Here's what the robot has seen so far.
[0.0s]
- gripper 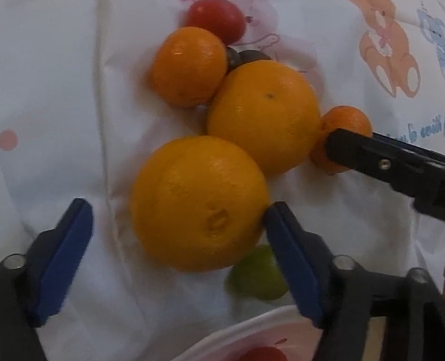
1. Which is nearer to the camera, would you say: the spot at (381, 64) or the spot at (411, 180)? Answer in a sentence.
When the spot at (381, 64) and the spot at (411, 180) are compared by distance to the camera, the closer is the spot at (411, 180).
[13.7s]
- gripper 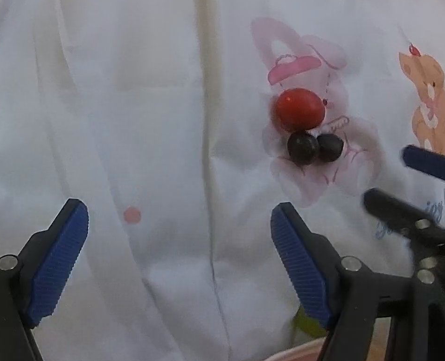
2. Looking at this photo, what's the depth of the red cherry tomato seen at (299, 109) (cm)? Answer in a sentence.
The camera is separated from the red cherry tomato seen at (299, 109) by 20.0 centimetres.
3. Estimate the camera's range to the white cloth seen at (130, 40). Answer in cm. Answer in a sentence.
The estimated depth of the white cloth seen at (130, 40) from the camera is 17.3 centimetres.
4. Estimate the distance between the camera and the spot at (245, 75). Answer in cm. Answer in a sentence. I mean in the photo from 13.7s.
Seen from the camera, the spot at (245, 75) lies at a depth of 20.1 centimetres.
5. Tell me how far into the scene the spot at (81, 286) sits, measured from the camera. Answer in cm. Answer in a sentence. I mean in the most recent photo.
The spot at (81, 286) sits 14.7 centimetres from the camera.
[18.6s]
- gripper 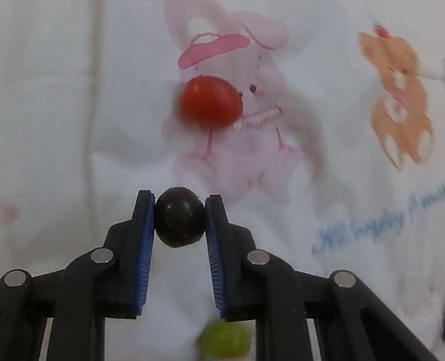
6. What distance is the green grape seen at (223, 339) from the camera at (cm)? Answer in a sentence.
The green grape seen at (223, 339) sits 16.0 centimetres from the camera.
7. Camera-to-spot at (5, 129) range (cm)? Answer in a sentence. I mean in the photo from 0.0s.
The spot at (5, 129) sits 10.7 centimetres from the camera.
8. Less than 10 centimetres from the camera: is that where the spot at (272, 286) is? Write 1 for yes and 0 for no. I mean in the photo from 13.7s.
0
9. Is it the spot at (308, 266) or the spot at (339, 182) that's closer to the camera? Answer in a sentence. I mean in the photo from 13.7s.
Between the spot at (308, 266) and the spot at (339, 182), the one more in the foreground is the spot at (308, 266).
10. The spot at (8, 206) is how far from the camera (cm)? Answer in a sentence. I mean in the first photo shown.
Looking through the camera, the spot at (8, 206) is about 10.6 centimetres away.
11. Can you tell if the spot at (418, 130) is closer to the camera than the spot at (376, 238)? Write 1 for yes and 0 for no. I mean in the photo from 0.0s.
0
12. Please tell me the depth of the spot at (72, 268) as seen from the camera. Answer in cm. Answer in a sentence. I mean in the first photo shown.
Relative to the camera, the spot at (72, 268) sits at a depth of 8.8 centimetres.
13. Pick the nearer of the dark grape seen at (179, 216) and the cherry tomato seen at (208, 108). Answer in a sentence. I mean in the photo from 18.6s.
Of the dark grape seen at (179, 216) and the cherry tomato seen at (208, 108), the one in front from the camera's view is the dark grape.
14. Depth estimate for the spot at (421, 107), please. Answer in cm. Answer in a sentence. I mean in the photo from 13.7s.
The z-distance from the camera to the spot at (421, 107) is 24.6 centimetres.
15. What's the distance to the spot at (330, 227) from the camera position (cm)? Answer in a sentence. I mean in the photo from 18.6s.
From the lens, the spot at (330, 227) is about 20.1 centimetres away.
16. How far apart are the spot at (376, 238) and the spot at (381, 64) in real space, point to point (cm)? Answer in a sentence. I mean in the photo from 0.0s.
The real-world distance between the spot at (376, 238) and the spot at (381, 64) is approximately 15.1 centimetres.
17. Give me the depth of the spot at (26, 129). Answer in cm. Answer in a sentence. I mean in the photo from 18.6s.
Measured from the camera, the spot at (26, 129) is 13.3 centimetres away.
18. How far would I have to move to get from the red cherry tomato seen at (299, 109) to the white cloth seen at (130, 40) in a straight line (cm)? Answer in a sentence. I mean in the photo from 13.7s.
The direct distance between the red cherry tomato seen at (299, 109) and the white cloth seen at (130, 40) works out to 13.0 centimetres.
